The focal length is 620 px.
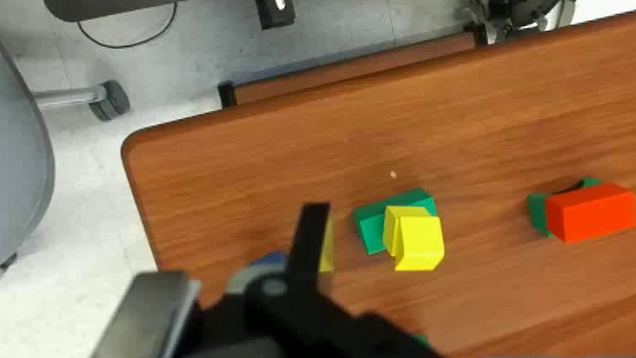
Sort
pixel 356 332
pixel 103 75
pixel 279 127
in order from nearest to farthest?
pixel 356 332 < pixel 279 127 < pixel 103 75

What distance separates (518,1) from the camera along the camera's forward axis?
1126 mm

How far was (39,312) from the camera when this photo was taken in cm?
130.9

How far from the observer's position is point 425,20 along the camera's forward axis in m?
1.260

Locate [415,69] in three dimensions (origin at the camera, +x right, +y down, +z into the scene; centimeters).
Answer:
(7.9, -9.0, 49.2)

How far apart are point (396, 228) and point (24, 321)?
1092mm

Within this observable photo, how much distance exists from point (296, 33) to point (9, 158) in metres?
0.636

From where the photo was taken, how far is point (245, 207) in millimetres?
493

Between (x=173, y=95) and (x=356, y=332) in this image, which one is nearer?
(x=356, y=332)

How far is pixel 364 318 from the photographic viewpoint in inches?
3.79

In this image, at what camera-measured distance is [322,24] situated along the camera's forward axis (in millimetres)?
1240

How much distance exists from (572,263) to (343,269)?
0.218m

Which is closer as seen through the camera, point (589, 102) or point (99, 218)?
point (589, 102)

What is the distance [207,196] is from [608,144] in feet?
1.136

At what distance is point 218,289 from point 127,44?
830mm

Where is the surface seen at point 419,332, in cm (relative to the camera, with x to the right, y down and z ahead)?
(9.2, 13.9, 55.7)

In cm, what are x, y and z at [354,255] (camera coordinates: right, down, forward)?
(3.2, 6.4, 52.4)

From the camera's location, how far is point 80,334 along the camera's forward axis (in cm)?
133.1

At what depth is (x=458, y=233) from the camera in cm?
53.1

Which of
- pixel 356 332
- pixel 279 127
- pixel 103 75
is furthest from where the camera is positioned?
pixel 103 75

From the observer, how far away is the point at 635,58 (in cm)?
50.6

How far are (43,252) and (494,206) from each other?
3.360ft

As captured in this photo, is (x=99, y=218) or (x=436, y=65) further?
(x=99, y=218)
